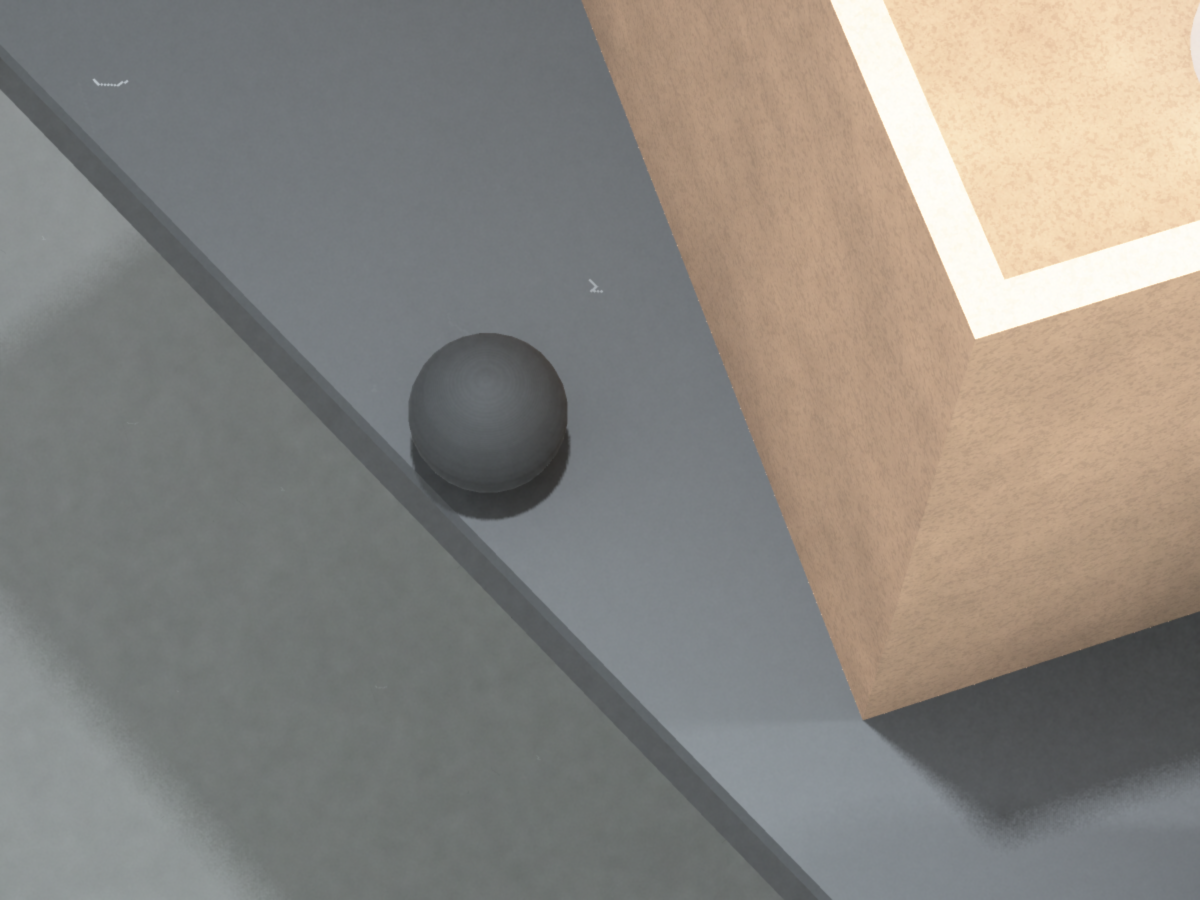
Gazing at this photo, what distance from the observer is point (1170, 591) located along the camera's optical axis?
0.751m

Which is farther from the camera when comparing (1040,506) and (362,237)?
(362,237)

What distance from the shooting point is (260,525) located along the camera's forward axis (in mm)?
1540

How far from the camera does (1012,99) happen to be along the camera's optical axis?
2.720 feet

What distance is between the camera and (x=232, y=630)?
151.8 centimetres

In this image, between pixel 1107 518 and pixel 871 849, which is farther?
pixel 871 849

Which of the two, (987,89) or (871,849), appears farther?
(987,89)

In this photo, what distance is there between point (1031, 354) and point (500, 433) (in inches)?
8.09

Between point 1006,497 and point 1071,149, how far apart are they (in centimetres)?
20.2

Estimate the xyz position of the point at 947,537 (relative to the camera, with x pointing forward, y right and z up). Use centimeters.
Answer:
(65.7, 7.4, -1.9)

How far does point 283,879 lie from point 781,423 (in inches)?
30.41

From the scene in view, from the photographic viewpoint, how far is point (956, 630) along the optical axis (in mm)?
721

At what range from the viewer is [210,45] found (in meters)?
0.835

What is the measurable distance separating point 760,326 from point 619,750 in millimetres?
776

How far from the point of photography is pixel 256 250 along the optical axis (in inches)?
31.94

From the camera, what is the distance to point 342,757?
1.493 metres

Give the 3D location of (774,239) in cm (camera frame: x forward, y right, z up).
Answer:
(69.8, 3.9, 4.7)
